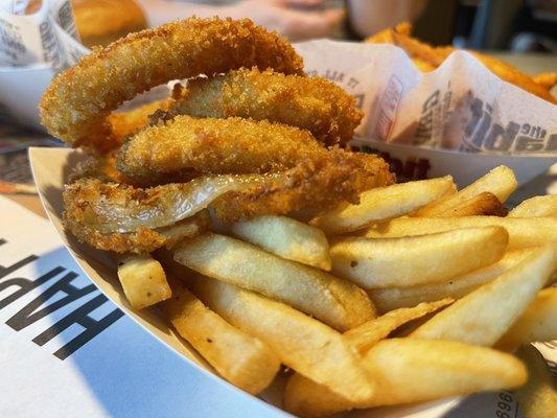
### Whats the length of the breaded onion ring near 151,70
Probably 0.077m.

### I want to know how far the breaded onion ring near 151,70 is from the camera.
Looks like 0.259m.

